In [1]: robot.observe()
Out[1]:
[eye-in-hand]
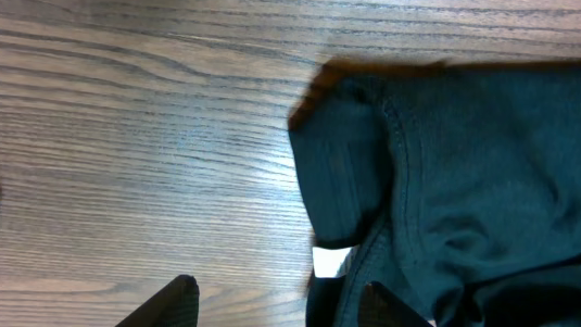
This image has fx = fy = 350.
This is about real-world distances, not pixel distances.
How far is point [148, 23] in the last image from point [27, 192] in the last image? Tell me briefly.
Approximately 4.5 inches.
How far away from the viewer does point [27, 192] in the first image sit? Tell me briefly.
Depth: 6.9 inches.
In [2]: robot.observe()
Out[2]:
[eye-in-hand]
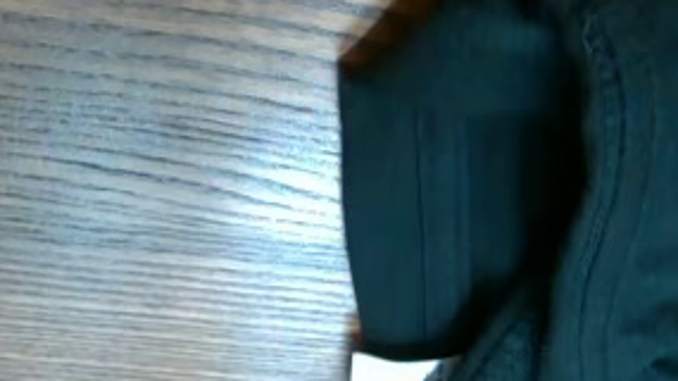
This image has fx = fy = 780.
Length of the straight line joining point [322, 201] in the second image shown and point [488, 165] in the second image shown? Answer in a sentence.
The distance is about 1.5 inches.
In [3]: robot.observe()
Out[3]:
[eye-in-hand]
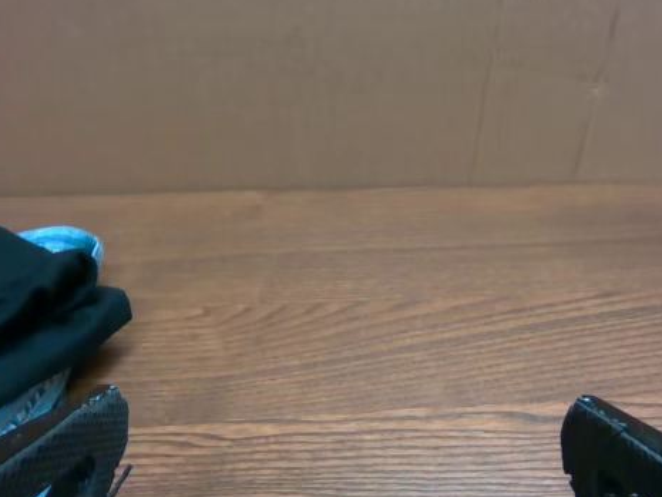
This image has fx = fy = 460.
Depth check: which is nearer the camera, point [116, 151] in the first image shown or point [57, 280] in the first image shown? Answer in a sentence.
Point [116, 151] in the first image shown is in front.
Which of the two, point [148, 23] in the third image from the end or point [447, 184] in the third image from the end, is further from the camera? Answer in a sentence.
I'd go with point [447, 184] in the third image from the end.
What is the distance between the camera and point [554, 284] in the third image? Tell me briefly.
Somewhere near 16.5 inches.
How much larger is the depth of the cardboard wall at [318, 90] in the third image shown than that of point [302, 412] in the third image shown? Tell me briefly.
10.0 inches, approximately.
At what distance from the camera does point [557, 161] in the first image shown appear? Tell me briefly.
Depth: 6.8 inches.
